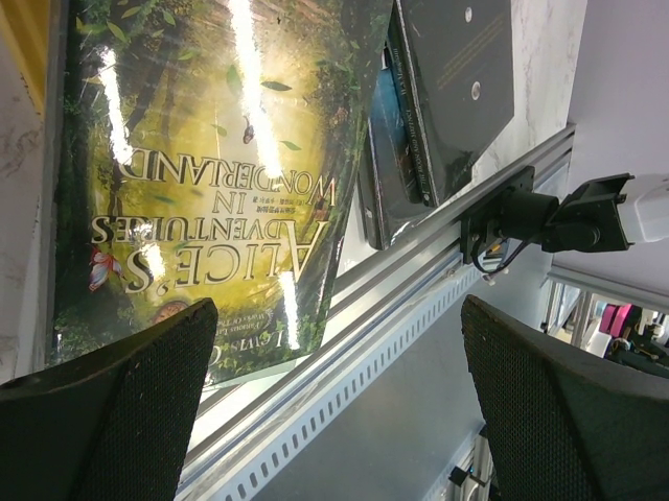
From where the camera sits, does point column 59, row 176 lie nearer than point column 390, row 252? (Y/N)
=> Y
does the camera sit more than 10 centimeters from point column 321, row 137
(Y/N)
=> Y
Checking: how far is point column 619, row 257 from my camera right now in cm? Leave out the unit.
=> 74.0
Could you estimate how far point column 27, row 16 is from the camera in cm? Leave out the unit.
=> 14.1
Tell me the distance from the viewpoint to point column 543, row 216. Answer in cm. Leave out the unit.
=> 47.9
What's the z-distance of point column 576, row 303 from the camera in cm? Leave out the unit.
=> 119.5
